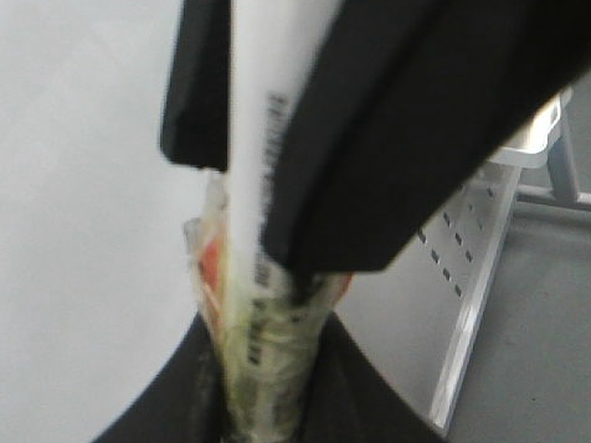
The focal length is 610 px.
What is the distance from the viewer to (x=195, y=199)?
0.953 ft

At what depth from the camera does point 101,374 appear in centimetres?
26.2

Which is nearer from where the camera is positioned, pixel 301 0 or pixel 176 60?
pixel 301 0

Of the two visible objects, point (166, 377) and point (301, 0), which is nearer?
point (301, 0)

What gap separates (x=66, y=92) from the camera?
0.221 m

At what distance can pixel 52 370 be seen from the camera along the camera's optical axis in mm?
241

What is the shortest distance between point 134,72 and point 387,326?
34.3 cm

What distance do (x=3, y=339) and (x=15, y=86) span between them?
3.55 inches

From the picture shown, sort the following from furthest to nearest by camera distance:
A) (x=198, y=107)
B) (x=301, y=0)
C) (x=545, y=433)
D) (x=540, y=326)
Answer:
(x=540, y=326) → (x=545, y=433) → (x=198, y=107) → (x=301, y=0)

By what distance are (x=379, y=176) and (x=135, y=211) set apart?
21.2cm

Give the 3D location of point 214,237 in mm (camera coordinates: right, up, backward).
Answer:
(-12, -2, -93)

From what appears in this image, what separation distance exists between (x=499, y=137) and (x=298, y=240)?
0.080ft

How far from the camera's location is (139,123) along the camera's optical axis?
253mm

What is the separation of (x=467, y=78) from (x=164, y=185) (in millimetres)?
230

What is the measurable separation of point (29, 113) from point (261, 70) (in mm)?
177

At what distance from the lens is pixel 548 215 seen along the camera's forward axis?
1157 millimetres

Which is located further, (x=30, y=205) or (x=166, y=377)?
(x=30, y=205)

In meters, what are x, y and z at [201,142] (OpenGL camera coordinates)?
(-0.013, 0.011, -0.083)

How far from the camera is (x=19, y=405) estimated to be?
231 millimetres

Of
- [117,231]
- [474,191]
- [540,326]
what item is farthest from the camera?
[540,326]

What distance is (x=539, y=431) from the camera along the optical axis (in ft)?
3.250

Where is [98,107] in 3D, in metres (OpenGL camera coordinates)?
(-0.077, 0.045, -0.235)

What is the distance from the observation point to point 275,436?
0.106m
